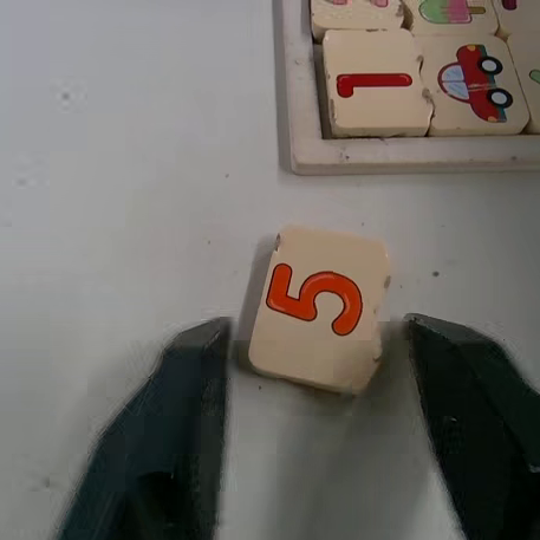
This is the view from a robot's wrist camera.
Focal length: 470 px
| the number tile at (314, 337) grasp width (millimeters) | 26 |
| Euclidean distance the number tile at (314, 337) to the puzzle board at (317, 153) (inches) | 2.0 |
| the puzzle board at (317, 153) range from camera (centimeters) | 12.2 |
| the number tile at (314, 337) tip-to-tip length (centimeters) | 3.6 |
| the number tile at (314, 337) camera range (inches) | 4.0 |
